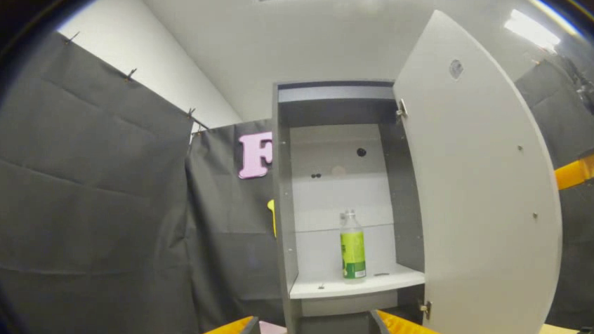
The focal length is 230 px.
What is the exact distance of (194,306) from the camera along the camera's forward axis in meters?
0.897

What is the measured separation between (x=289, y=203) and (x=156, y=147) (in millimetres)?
897

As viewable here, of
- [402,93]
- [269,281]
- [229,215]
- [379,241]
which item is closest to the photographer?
[402,93]

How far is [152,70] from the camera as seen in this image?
4.503ft

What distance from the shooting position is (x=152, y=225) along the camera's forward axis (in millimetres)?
890

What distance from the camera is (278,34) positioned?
187.4cm

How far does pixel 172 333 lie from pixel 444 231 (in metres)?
1.207

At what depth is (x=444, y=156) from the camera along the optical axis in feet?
1.242

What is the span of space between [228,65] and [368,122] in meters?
2.102

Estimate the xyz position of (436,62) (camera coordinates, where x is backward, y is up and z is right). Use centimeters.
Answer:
(-34.2, 25.5, 27.0)

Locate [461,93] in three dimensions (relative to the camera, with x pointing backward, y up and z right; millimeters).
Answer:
(-288, 156, 272)

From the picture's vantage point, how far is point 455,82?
0.298 m

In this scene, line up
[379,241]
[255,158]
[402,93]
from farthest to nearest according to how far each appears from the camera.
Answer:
1. [255,158]
2. [379,241]
3. [402,93]

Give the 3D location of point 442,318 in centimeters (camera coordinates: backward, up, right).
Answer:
(-29.4, -35.2, 31.2)

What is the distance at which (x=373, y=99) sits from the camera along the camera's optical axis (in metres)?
0.647

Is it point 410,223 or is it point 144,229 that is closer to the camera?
point 410,223

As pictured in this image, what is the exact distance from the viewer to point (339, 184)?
820mm

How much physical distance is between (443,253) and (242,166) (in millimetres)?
1182

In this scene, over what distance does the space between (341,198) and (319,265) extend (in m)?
0.290

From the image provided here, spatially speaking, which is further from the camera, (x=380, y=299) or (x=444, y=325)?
(x=380, y=299)

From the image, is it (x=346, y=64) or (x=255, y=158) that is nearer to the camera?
(x=255, y=158)

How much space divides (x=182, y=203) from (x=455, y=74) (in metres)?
1.362

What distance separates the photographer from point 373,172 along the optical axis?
831mm
